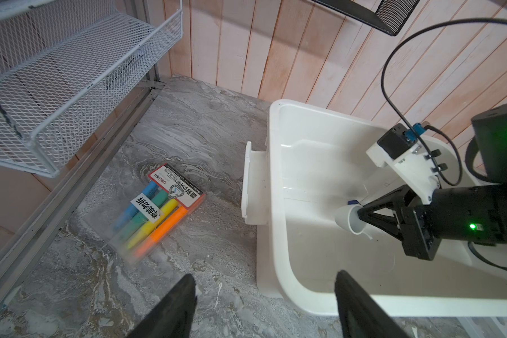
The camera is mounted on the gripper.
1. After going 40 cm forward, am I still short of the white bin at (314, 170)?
no
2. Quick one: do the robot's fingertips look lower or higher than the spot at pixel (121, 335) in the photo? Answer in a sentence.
The robot's fingertips are higher in the photo.
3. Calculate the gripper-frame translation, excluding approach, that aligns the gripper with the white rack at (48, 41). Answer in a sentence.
Pointing the fingers straight at the white rack calls for a shift of 27.9 cm to the left and 12.2 cm up.
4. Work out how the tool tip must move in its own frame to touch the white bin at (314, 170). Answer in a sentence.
Using the gripper's own axes, the move from the fingertips to the white bin at (314, 170) is 10.0 cm to the right, 7.0 cm down and 26.6 cm forward.
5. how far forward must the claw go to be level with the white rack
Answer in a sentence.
For the fingertips to be even with the white rack, the arm must advance 23.6 cm.
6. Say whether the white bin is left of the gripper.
no
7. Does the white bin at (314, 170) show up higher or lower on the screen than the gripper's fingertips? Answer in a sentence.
The white bin at (314, 170) is higher in the picture.
